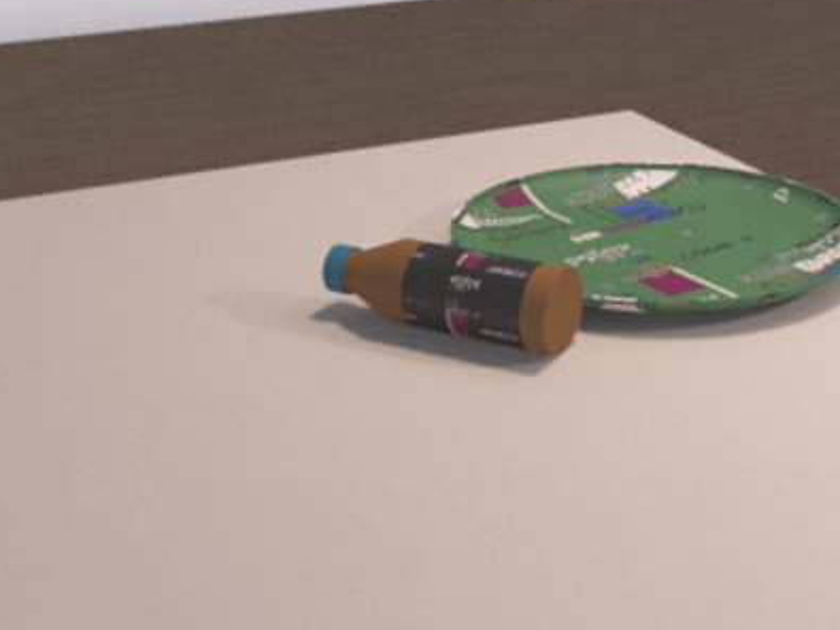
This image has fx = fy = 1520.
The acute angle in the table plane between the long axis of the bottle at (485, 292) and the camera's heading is 58 deg.
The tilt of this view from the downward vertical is 67 deg.
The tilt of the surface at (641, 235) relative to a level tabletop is 0 deg.
